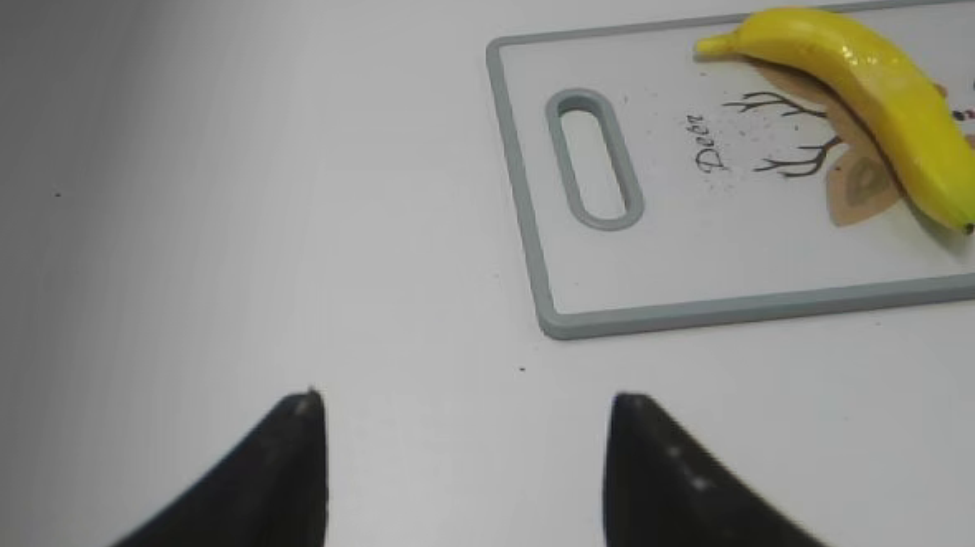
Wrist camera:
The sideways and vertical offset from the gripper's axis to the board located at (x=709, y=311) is 119 millimeters to the right and 94 millimeters down.
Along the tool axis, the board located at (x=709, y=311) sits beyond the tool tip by 248 millimeters.
